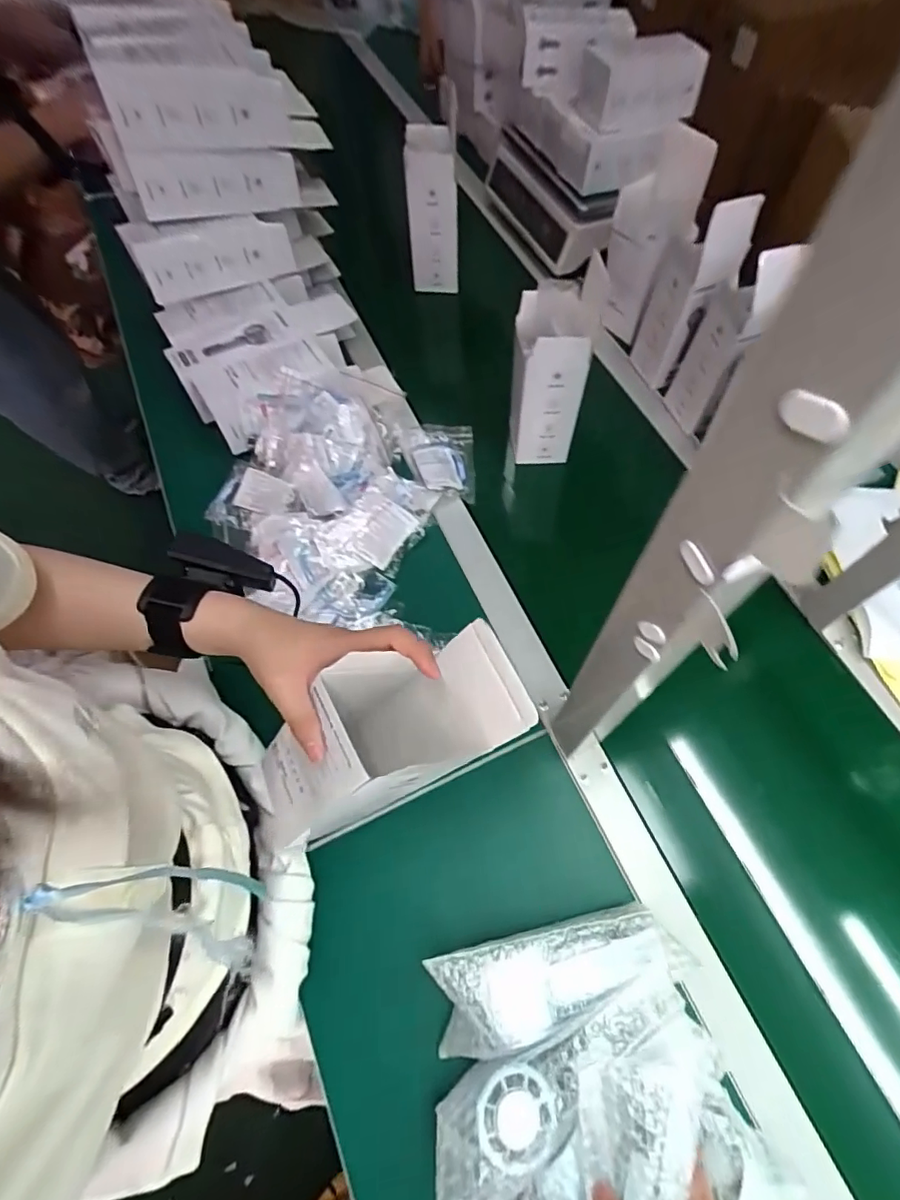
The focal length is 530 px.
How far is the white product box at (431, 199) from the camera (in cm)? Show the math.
Endpoints: (427, 123), (437, 293)
Physical size: about 26.0 cm
Apparent size = sqrt((437 - 427)^2 + (293 - 123)^2) = 170 px
Depth = focal length * physical size / apparent size = 530 * 26.0 / 170 = 81.1 cm
